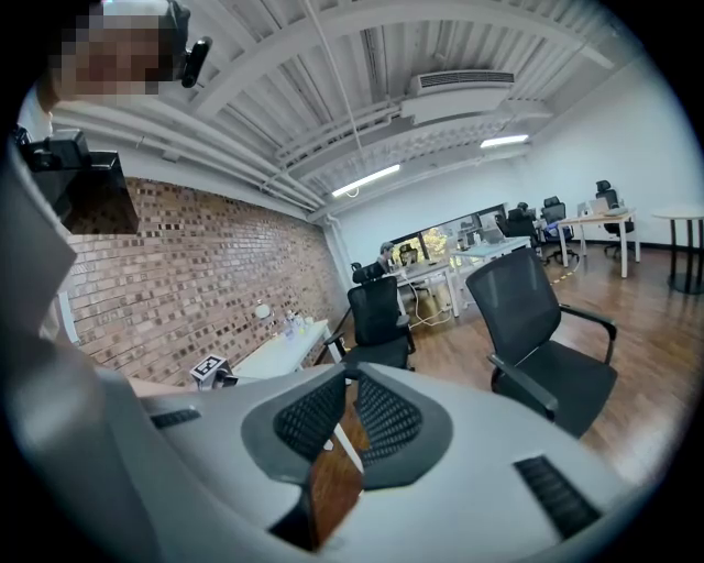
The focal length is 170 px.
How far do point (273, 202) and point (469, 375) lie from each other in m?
3.330

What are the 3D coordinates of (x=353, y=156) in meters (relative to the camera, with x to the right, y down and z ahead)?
(0.029, -1.844, 2.164)

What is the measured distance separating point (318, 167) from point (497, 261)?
254.2cm

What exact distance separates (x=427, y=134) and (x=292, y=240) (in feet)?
10.673

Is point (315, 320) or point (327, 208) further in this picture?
point (327, 208)

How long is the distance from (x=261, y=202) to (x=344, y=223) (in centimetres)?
224.7

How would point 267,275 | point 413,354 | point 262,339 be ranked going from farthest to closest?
point 267,275 → point 413,354 → point 262,339

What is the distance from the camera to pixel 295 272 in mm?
2468

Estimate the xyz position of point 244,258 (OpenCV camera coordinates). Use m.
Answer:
(-1.151, -0.215, 1.597)

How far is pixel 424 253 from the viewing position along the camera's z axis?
4.001 metres

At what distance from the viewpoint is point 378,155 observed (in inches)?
110.76

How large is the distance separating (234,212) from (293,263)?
1.109 metres

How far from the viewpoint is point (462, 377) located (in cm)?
109.8

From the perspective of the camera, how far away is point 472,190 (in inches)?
131.55

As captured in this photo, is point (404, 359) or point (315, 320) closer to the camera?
point (404, 359)

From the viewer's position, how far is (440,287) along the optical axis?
3.340m

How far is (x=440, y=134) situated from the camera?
2443mm

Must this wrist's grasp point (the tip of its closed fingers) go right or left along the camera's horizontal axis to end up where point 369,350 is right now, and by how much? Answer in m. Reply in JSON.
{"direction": "right", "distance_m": 0.145}

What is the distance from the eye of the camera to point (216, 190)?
1.391m

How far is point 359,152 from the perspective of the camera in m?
2.065

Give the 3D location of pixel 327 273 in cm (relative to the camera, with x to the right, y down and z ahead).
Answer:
(-53.7, -12.5, 359.7)

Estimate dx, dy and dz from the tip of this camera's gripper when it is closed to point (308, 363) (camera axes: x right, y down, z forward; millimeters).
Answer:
(-548, 1036, 1854)

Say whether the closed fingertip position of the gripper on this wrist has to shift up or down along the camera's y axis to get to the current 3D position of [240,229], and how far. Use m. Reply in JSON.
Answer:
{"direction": "up", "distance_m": 0.621}

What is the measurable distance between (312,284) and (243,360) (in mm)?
1807

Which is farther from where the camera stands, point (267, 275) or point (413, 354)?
point (267, 275)

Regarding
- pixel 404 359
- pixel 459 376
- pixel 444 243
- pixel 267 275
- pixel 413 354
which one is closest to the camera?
pixel 404 359

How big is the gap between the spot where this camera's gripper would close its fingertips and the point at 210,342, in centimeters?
144.1
